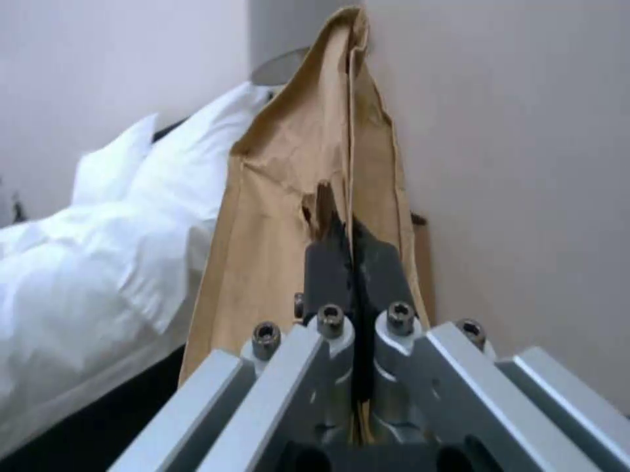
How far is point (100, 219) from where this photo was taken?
2.394ft

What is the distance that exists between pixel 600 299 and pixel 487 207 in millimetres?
290

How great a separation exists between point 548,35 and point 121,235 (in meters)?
1.02

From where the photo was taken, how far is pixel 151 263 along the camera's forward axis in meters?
0.67

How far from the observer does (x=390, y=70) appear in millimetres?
973

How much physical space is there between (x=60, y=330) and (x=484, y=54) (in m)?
1.05

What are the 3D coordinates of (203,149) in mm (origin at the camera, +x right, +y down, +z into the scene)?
(-369, -216, 1050)

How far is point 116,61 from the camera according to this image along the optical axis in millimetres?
1564

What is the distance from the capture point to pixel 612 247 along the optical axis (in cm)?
73.0

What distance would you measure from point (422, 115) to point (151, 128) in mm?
1219

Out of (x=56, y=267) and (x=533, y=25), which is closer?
(x=56, y=267)

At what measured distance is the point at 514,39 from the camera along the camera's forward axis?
774 mm

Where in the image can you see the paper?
(311, 198)

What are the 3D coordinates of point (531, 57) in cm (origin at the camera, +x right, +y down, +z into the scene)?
(51.2, -32.2, 76.0)

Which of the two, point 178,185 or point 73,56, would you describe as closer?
point 178,185

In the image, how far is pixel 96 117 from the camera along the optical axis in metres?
1.71

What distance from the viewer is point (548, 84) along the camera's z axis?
751 mm

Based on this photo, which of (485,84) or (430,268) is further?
(430,268)
